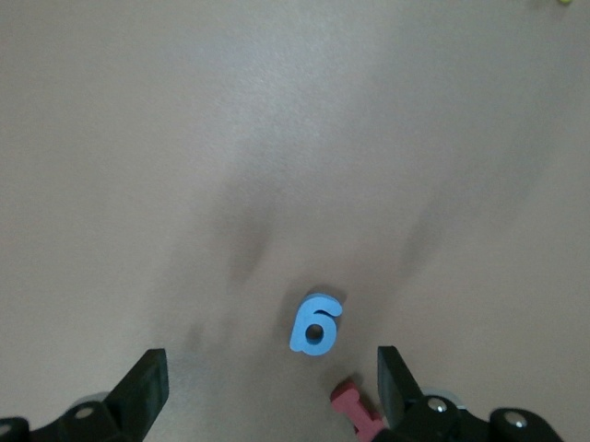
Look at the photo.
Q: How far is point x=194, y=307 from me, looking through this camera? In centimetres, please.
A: 20 centimetres
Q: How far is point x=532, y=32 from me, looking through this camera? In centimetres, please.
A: 19 centimetres
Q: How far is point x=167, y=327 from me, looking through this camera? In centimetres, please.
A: 20 centimetres
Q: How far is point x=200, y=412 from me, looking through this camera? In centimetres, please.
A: 20 centimetres
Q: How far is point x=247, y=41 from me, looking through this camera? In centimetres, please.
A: 18 centimetres
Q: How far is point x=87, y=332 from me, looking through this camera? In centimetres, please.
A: 20 centimetres
